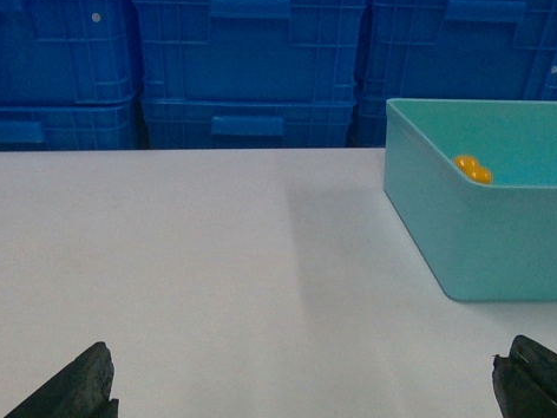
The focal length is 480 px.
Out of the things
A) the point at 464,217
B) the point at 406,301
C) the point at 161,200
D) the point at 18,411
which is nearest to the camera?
the point at 18,411

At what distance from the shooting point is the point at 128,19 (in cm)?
63.3

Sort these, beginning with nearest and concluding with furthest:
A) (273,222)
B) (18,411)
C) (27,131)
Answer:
1. (18,411)
2. (273,222)
3. (27,131)

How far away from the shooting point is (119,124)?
2.138 ft

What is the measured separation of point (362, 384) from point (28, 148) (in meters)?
0.566

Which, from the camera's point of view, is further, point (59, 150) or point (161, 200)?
point (59, 150)

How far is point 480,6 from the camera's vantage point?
2.155 feet

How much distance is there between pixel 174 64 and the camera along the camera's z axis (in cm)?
65.9

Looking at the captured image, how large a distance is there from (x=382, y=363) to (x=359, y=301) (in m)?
0.066

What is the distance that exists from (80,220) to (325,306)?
10.51 inches

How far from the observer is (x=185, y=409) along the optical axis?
26.8cm

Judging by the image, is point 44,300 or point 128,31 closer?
point 44,300

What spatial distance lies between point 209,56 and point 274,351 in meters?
0.463

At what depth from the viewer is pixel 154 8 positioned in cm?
62.5

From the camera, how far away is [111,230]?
0.459 meters

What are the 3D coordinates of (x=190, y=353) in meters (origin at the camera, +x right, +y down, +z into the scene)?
(-0.058, 0.095, 0.309)

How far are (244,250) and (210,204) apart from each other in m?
0.102

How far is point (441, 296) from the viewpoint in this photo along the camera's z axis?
0.373 metres

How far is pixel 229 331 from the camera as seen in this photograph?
330 mm

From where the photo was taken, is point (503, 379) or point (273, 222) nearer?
point (503, 379)

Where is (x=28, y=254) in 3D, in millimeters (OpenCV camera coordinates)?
(-220, 40, 416)

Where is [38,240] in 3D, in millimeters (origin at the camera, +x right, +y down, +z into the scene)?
(-222, 29, 438)

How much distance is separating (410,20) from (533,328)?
48.0 centimetres
